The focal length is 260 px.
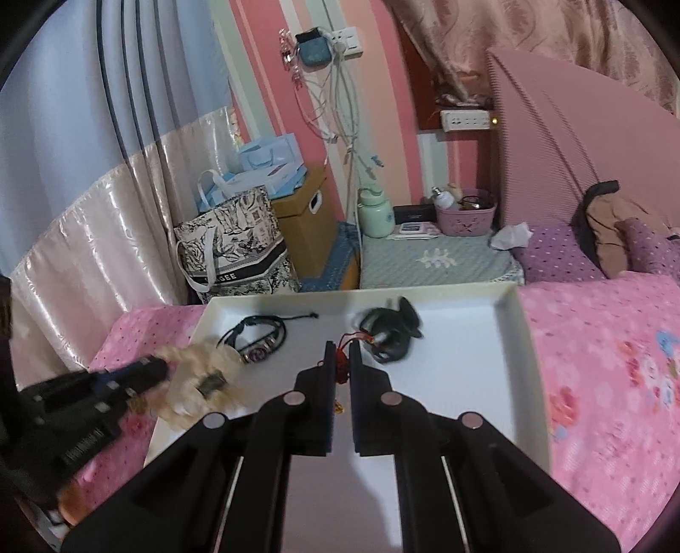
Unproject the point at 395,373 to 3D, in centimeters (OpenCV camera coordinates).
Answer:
(4.7, 7.9, 20.9)

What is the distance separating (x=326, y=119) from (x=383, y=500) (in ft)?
2.792

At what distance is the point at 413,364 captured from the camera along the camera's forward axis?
211mm

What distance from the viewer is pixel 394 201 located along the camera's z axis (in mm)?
857

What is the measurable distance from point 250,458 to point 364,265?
0.731 meters

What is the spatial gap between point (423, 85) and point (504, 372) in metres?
0.736

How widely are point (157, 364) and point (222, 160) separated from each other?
858 mm

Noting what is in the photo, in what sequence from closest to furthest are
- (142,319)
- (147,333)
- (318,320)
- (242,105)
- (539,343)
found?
(539,343) → (318,320) → (147,333) → (142,319) → (242,105)

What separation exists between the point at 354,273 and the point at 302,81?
0.618m

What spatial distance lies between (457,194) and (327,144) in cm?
43.9

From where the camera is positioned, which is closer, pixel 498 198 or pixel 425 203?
pixel 498 198

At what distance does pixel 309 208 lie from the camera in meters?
0.696

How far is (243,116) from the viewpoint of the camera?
70.0 cm

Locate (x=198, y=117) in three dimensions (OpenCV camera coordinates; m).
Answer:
(-0.440, -0.504, 0.610)

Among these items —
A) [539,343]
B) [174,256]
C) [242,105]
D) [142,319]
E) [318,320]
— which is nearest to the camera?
[539,343]

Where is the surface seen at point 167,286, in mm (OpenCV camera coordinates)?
(-344, 14, 441)

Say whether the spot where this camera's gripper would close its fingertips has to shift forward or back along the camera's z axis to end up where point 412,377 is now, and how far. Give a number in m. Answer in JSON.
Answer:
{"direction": "forward", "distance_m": 0.073}

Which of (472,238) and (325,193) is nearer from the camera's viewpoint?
(472,238)

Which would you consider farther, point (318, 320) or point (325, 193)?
point (325, 193)

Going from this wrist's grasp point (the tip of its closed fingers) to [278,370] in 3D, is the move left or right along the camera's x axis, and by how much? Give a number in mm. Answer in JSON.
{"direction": "left", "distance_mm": 61}

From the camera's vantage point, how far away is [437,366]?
0.666 ft

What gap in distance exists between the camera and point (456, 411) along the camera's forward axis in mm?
172

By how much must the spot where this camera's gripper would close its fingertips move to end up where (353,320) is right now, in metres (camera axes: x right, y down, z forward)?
(0.011, 0.004, 0.129)

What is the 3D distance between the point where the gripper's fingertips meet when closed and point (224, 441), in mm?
82

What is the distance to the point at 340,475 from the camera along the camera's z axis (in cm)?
15.8

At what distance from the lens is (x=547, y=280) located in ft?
1.612

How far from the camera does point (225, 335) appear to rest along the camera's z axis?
0.281 m
